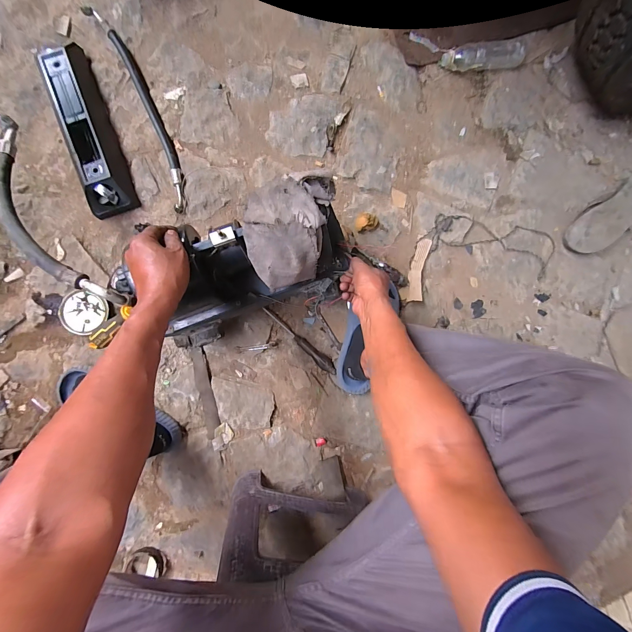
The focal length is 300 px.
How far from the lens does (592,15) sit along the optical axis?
0.561 meters

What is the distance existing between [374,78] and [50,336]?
0.999 metres

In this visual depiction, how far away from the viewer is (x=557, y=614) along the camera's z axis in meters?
0.174

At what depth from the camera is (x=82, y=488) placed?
0.766 feet

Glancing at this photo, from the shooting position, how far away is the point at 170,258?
38.4cm

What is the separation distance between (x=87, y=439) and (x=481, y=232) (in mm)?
858

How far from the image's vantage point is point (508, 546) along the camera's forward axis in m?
0.216

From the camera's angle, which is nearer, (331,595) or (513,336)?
(331,595)

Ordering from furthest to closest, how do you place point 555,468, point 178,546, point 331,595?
point 178,546 → point 331,595 → point 555,468

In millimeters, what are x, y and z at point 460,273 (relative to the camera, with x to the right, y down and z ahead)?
(375, -110, 786)

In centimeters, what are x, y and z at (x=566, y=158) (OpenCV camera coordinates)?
(62.8, -39.6, 76.0)

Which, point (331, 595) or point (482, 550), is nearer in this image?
point (482, 550)

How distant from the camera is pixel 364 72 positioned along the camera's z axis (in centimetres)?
74.8

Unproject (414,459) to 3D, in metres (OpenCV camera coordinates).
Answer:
(0.097, 0.140, 0.297)

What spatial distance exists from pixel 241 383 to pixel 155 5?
933mm

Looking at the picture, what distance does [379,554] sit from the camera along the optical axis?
0.347 metres

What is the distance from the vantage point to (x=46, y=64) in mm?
648

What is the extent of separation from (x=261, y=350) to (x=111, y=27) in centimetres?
83.8

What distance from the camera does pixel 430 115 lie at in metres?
0.765

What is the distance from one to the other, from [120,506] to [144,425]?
7.0cm

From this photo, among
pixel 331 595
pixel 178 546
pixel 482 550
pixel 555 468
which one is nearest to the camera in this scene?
pixel 482 550

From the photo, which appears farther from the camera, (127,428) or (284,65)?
(284,65)

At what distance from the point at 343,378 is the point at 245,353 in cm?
24.3
